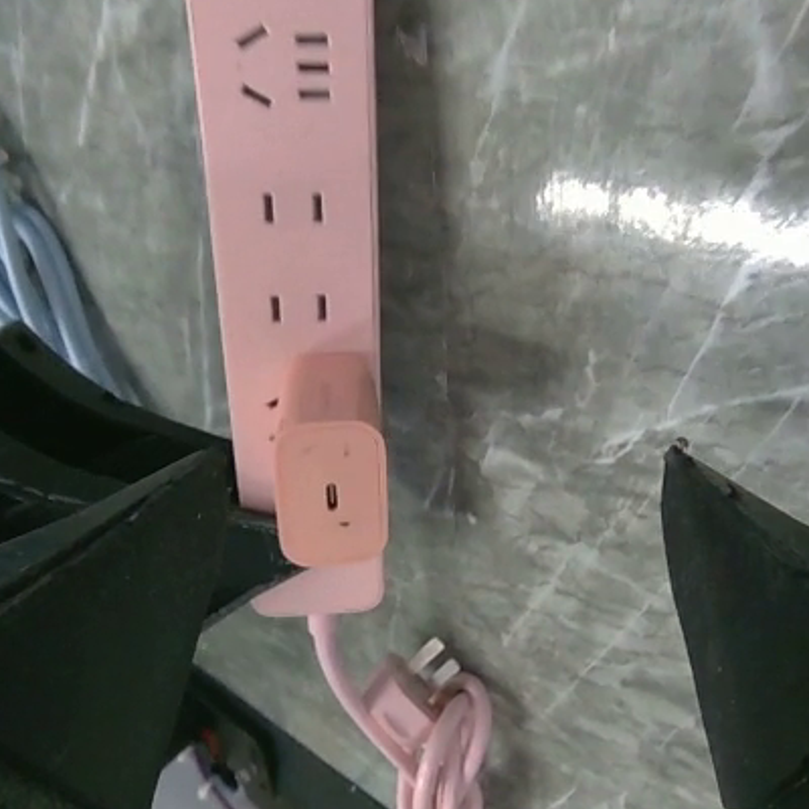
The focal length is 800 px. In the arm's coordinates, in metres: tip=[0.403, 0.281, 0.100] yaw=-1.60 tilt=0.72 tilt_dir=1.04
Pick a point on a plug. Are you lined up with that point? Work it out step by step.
Plug: pixel (334, 480)
Where the gripper would land if lowered straight down: (647, 309)
Offset right in the image ≈ -0.045 m
Offset up in the image ≈ -0.034 m
Image right, in the arm's axes = (cos(yaw), sin(yaw)) = (cos(-1.60), sin(-1.60)) = (-0.029, -1.000)
Image up, in the arm's axes = (-sin(yaw), cos(yaw)) = (1.000, -0.029)
Move = offset right × image right + offset up × image up = -0.045 × (-0.029, -1.000) + (-0.034) × (1.000, -0.029) = (-0.033, 0.046) m
Target = tip + move = (0.403, 0.281) + (-0.033, 0.046) = (0.370, 0.327) m
Distance to move = √((-0.033)² + 0.046²) = 0.057 m
Lined up (within 0.02 m)? 0.057 ≥ 0.02, so no
